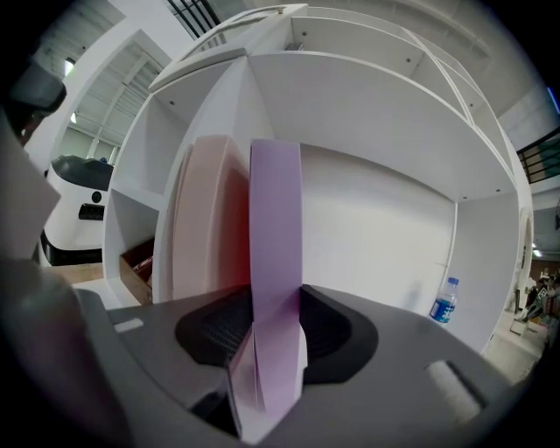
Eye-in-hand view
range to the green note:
can't see any green note
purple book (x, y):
(275, 220)
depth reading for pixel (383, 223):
31.8 cm
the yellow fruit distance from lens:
no yellow fruit in view
